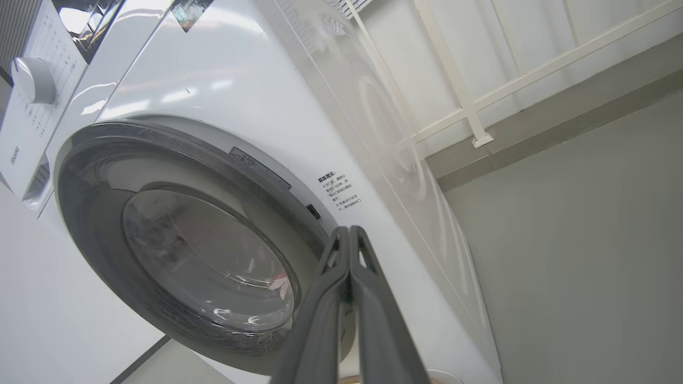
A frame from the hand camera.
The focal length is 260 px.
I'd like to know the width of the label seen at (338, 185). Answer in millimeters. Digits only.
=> 30
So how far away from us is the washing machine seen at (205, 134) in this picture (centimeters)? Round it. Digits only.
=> 27
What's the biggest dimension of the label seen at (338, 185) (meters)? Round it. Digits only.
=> 0.05
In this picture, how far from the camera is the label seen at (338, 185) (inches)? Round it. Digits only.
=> 11
